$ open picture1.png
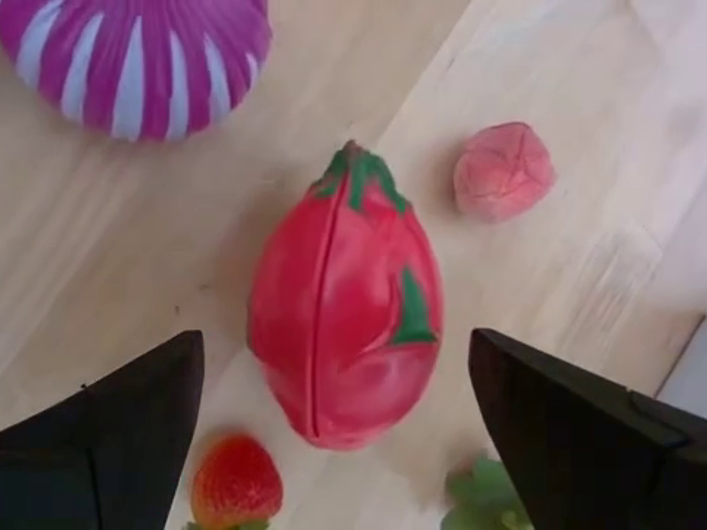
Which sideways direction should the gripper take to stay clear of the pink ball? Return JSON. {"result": "left"}
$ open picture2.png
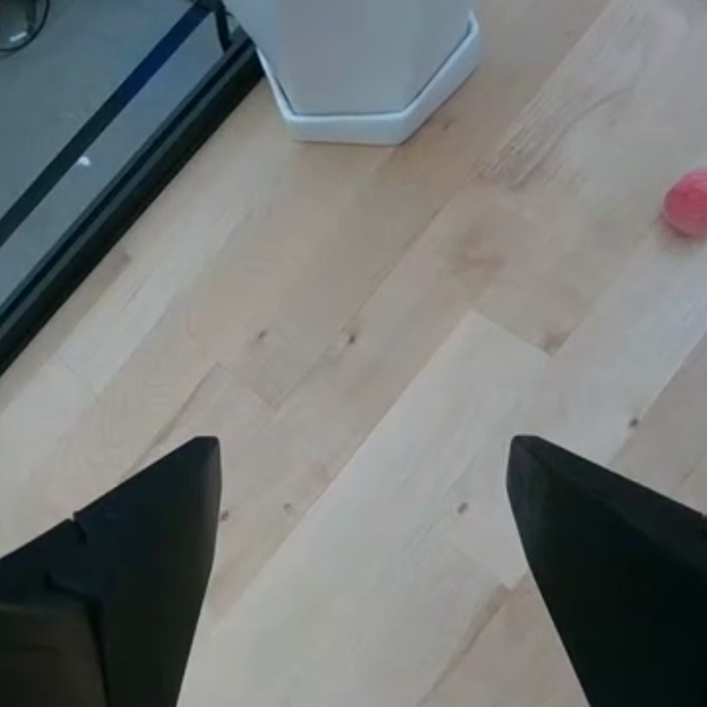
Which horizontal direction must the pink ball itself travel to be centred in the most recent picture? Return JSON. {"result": "left"}
